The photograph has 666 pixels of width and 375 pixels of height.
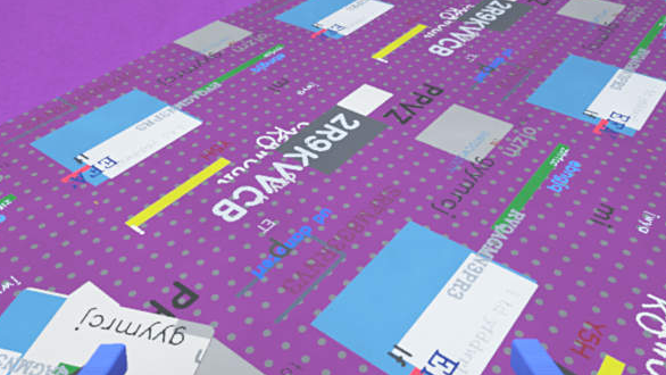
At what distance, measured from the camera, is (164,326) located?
0.230 m

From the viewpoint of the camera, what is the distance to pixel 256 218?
277 millimetres

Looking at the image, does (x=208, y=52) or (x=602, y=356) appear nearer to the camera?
(x=602, y=356)

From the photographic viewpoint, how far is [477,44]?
1.338 feet

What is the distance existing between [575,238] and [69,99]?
0.973ft

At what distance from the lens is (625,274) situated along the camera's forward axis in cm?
24.8

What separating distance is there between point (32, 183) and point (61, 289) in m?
0.080

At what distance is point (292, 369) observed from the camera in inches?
8.48

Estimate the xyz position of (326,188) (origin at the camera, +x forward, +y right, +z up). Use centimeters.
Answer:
(29.3, -0.3, 0.0)

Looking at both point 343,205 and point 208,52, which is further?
point 208,52

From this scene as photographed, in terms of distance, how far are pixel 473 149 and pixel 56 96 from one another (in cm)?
179.9

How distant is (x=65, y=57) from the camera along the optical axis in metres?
2.026

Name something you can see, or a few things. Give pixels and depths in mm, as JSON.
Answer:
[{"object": "card", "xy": [72, 333], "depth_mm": 228}]

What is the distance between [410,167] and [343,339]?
0.362 ft

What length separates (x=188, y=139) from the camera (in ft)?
1.074

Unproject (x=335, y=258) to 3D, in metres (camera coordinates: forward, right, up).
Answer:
(0.257, 0.001, -0.031)

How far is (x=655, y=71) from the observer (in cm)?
37.6
